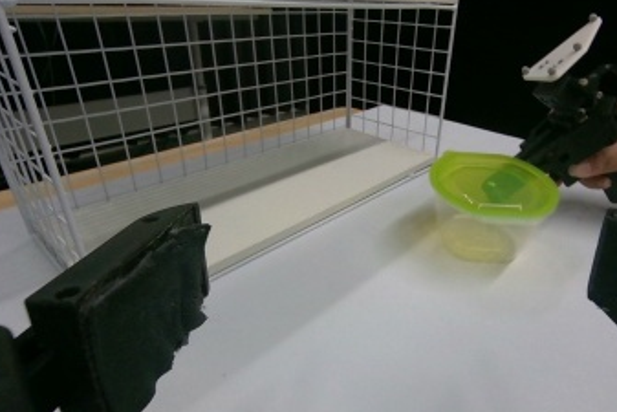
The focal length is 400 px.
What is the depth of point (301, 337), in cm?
25.5
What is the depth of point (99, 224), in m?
0.331
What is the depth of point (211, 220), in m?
0.347
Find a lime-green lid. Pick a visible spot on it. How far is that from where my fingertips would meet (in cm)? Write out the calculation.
Where the fingertips would meet: at (394, 233), depth: about 11.4 cm
Lime-green lid: at (497, 187), depth: about 33.6 cm
Forward = object depth - fingertip depth = 33.6 - 11.4 = 22.2 cm
Right of the fingertips: about 10.6 cm
Down from the fingertips: about -2.4 cm
Straight-line distance = sqrt(forward^2 + right^2 + down^2) = sqrt(22.2^2 + 10.6^2 + (-2.4)^2) = 24.7 cm
